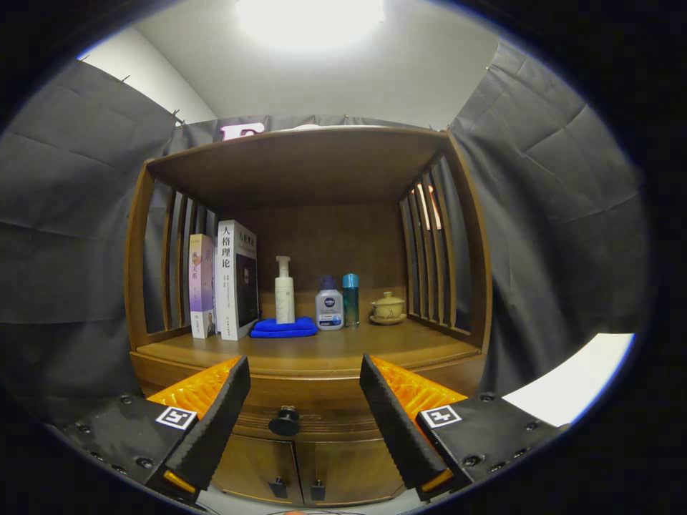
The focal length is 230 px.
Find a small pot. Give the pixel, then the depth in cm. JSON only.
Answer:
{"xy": [388, 308], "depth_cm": 51.7}

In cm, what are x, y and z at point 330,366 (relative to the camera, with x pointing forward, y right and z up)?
(27.9, -1.2, -16.5)

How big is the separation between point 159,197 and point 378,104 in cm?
251.6

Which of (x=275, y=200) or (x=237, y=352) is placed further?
(x=275, y=200)

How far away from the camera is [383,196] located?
2.008 feet

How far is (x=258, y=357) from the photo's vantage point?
0.302 metres

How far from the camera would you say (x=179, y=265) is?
0.405 m

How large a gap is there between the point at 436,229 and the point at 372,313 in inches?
11.80

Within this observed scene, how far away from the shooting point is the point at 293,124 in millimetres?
1368

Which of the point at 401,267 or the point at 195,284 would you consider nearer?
the point at 195,284

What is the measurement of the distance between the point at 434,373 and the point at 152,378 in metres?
0.420

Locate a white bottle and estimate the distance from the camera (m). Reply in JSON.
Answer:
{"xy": [329, 305], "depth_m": 0.498}

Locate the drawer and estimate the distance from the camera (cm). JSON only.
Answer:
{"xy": [303, 408], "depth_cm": 23.8}

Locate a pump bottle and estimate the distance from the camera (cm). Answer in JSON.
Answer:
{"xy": [284, 290], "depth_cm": 49.9}

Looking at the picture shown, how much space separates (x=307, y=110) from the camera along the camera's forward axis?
231.1 centimetres

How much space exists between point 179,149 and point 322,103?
6.482ft

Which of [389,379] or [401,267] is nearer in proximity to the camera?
[389,379]

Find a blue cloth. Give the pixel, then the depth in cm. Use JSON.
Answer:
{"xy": [283, 328], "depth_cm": 43.4}

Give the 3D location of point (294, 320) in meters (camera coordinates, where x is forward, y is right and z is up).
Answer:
(0.497, -0.107, -0.162)

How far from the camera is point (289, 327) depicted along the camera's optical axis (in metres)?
0.437

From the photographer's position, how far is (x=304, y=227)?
2.078 feet

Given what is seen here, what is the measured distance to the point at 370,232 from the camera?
64.7 centimetres

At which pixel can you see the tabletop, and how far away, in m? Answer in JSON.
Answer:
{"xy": [310, 354], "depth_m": 0.330}
